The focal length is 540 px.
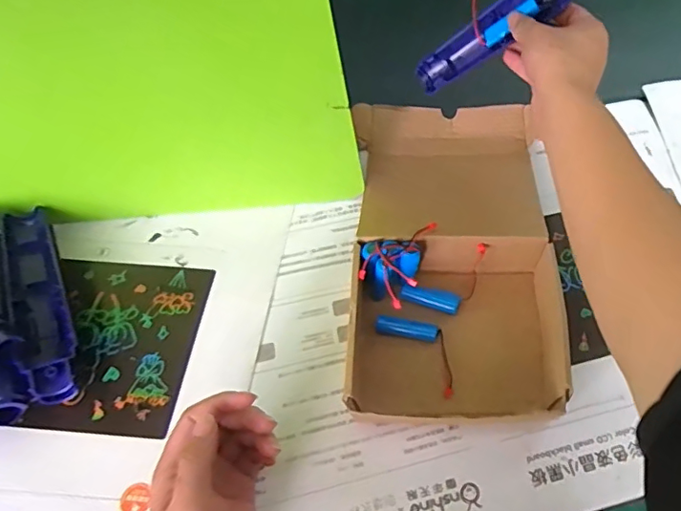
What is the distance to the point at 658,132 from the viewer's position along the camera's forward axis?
51.1cm

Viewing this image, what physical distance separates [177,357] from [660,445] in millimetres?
377

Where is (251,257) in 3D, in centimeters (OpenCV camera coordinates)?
(-7.4, 0.2, 51.2)

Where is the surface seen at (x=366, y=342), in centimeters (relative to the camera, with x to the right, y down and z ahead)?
(2.4, 7.2, 44.9)

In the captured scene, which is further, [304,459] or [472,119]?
[472,119]

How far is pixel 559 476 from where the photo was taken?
0.382 m

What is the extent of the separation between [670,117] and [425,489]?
0.449 meters

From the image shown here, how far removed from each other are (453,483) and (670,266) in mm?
225

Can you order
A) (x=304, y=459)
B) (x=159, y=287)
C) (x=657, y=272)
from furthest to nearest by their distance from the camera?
(x=159, y=287) > (x=304, y=459) > (x=657, y=272)

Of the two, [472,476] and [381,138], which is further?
[381,138]

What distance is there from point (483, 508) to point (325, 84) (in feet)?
2.168

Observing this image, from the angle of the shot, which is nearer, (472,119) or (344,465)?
(344,465)

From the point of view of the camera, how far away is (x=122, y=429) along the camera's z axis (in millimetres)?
467

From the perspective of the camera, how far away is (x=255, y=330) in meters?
0.480

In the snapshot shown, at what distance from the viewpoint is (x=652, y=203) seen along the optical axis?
1.024 ft

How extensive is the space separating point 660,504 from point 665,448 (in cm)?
2.6

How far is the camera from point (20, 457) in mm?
473

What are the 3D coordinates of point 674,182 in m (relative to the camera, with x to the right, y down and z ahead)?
(0.331, -0.073, 0.480)

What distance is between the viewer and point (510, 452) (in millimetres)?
396

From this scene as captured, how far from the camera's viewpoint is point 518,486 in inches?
15.11

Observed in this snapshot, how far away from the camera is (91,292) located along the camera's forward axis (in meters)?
0.527

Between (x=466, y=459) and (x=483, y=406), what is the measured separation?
4.4 cm

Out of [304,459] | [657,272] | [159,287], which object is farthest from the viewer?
[159,287]
